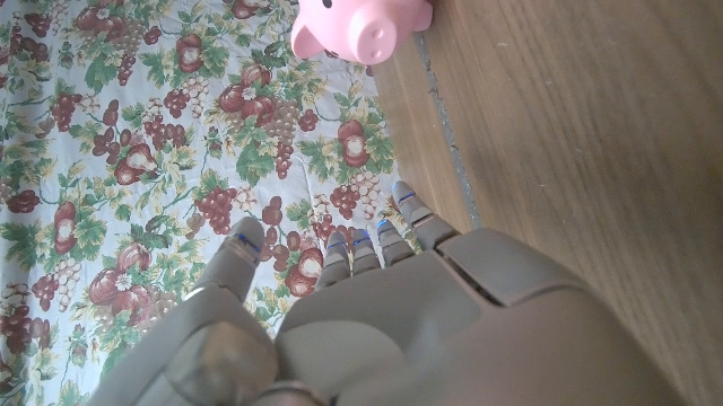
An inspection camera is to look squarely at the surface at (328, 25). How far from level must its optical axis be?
41 deg
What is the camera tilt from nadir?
87 deg
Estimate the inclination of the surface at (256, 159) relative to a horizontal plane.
89 deg
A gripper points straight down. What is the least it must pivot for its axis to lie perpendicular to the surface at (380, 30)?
90 deg
